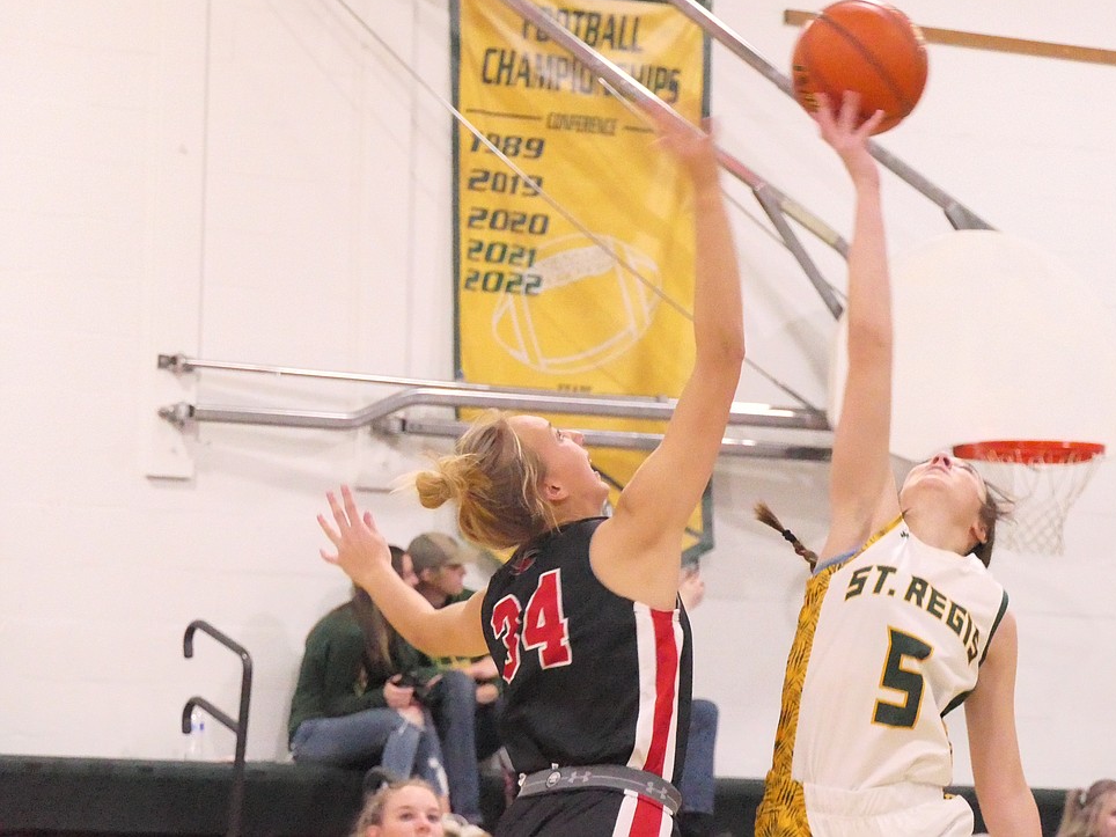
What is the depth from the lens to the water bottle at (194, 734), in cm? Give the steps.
Edge pixels: (196, 707), (195, 761)
Physical span across the view ~ 21.6 cm
Span in the image = sqrt((196 - 195)**2 + (761 - 707)**2) = 54 px
Focal length ~ 2940 px
Depth = focal length * physical span / span in the image = 2940 * 21.6 / 54 = 1176.0 cm
